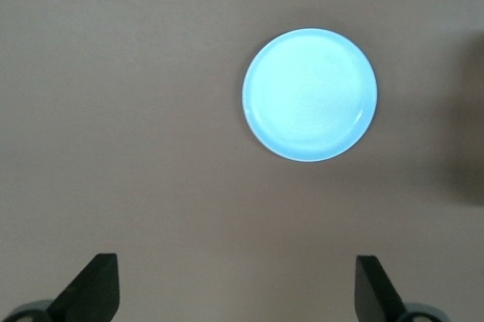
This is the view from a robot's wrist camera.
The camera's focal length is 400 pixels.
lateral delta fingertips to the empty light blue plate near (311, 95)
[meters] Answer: Right 0.080 m.
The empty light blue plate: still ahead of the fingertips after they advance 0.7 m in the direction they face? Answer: No.
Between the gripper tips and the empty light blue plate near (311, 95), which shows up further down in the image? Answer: The gripper tips.
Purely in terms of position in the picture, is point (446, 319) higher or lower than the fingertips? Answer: Lower.
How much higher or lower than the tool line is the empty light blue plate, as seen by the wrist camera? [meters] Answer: Up 0.070 m.
